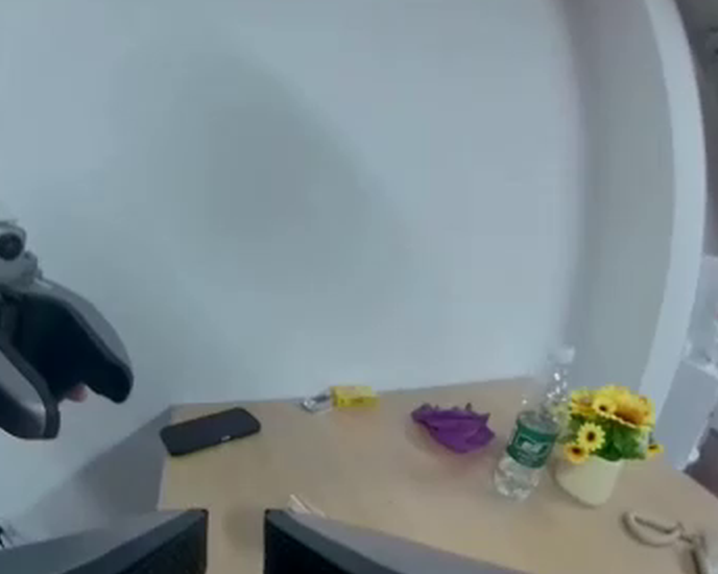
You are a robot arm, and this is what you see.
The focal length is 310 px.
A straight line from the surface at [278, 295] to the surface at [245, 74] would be 43.2 centimetres long.
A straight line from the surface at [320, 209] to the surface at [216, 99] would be 28.5 centimetres long.
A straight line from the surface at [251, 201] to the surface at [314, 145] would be 16.7 centimetres long.
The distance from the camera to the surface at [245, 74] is 54.2 centimetres.
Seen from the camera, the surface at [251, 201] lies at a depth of 57.3 centimetres.
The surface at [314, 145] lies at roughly 61.8 centimetres from the camera.
